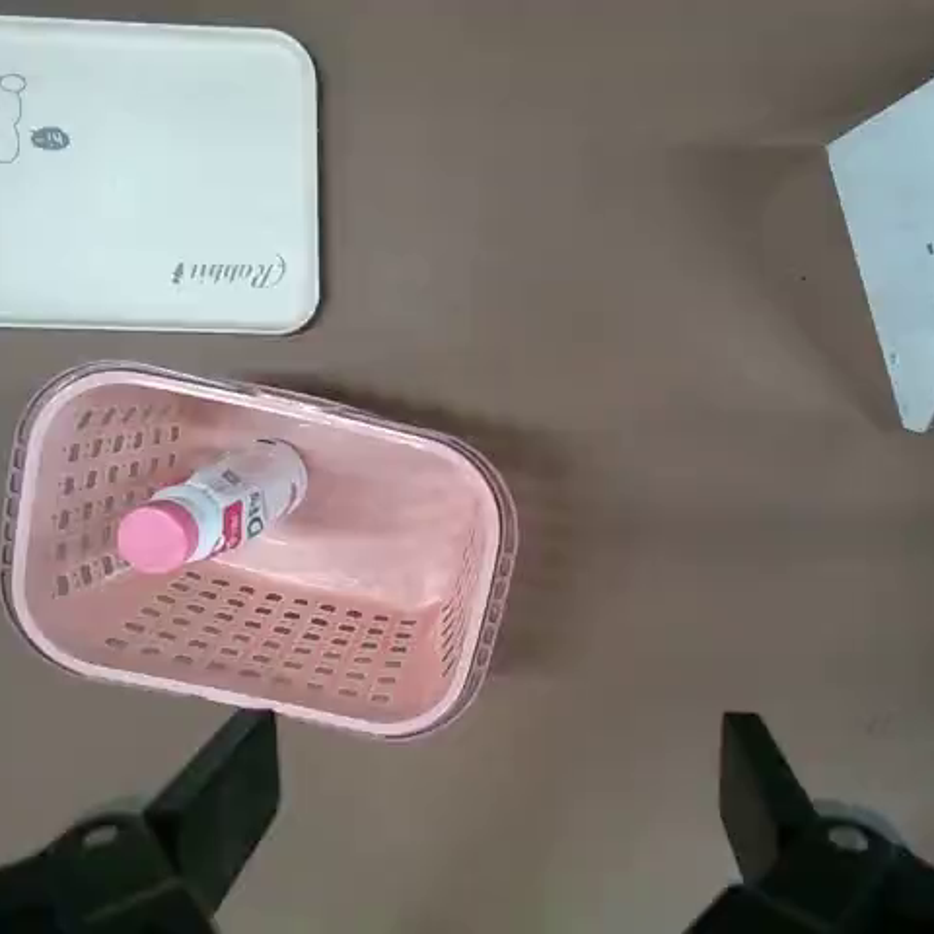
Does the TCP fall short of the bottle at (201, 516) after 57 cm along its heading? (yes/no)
no

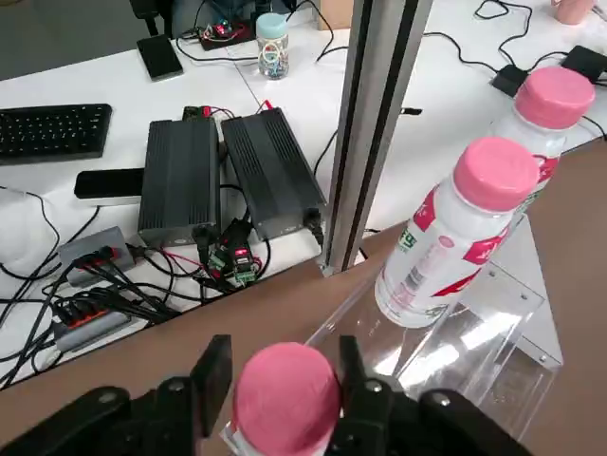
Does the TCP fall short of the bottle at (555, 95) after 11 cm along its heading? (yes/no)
no

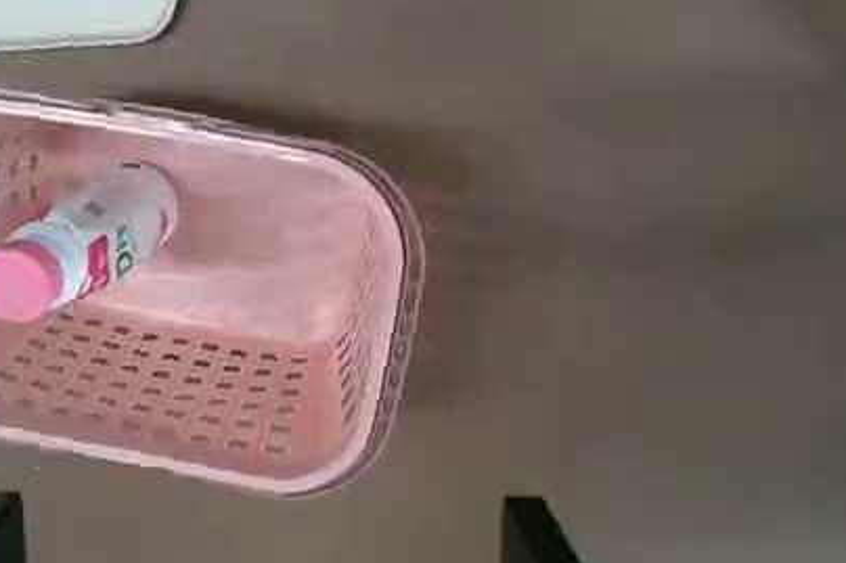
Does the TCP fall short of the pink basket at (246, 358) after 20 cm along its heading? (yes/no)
yes

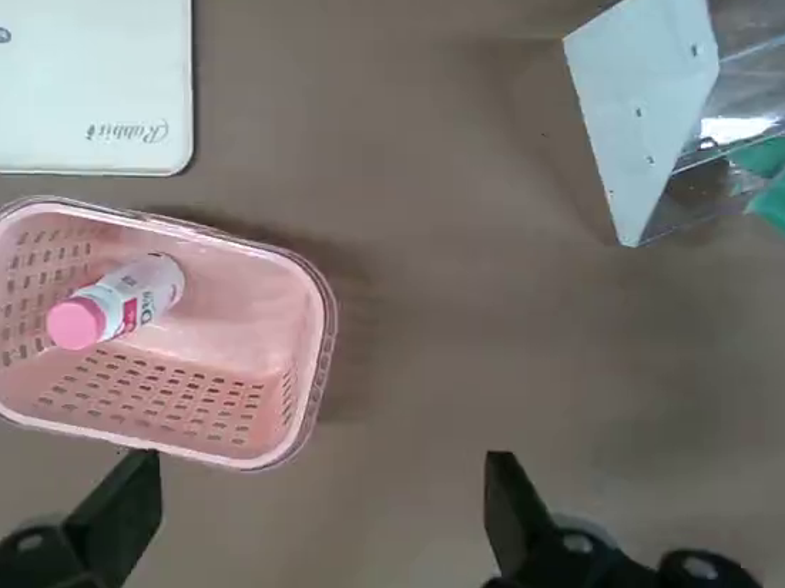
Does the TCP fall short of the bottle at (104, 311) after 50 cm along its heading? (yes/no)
no

